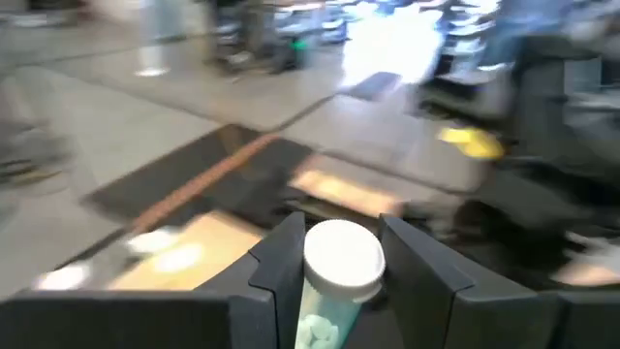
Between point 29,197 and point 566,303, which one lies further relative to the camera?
point 29,197

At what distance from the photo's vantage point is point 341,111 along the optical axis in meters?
3.354

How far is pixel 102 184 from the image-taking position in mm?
2015

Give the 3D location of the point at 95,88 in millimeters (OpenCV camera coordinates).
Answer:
(-2338, -958, 3345)

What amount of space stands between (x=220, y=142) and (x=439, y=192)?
5.704ft

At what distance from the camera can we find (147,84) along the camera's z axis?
11.775ft

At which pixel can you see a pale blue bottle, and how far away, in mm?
(339,262), 95 mm

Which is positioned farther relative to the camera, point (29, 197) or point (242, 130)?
point (242, 130)

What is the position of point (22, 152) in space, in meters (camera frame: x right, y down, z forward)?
(-2.046, -0.176, 2.191)

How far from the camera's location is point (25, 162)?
2.103 meters

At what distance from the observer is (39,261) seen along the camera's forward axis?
1488 millimetres

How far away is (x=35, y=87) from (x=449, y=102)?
4039 millimetres

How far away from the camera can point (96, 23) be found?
5.277 meters

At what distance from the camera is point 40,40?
4.368 metres

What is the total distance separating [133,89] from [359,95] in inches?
100.68

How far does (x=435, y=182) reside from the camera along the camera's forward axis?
7.636ft

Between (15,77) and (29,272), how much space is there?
10.137 feet

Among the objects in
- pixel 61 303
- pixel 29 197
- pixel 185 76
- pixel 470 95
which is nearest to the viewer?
pixel 61 303
